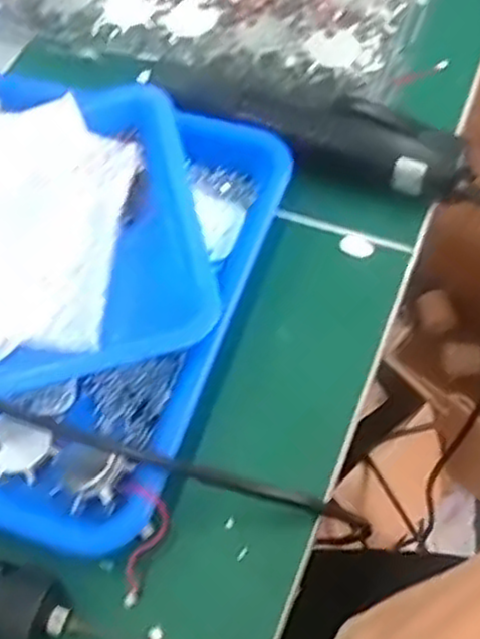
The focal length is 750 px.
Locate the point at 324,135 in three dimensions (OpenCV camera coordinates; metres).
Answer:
(0.050, -0.107, 0.441)

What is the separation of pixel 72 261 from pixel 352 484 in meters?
0.454

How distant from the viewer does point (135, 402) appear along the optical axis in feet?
1.263

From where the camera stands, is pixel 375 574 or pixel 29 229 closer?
pixel 29 229

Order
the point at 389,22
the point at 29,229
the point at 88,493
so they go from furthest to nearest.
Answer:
the point at 389,22 > the point at 29,229 > the point at 88,493

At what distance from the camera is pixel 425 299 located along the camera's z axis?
3.883ft

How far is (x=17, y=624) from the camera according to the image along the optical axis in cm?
31.5

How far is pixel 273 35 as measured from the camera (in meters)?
0.485

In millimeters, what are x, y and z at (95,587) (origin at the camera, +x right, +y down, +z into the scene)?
(-65, 122, 338)

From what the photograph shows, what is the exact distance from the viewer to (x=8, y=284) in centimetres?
38.2

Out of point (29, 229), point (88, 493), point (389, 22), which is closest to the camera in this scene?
point (88, 493)

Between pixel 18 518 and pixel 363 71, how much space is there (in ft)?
1.068

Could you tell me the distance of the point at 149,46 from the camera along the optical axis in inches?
19.23

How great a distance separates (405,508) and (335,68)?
46.7 cm

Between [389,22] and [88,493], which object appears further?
[389,22]

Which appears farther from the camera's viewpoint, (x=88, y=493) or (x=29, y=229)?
(x=29, y=229)

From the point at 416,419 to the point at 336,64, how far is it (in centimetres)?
43.0

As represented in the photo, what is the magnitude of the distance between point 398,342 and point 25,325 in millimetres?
871

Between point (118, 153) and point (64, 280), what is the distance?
0.258 ft

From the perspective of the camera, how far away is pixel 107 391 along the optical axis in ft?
1.273

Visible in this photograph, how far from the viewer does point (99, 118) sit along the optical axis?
44.3 centimetres

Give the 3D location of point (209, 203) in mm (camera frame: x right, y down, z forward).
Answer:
(-17, -66, 428)

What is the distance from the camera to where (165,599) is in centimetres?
34.1
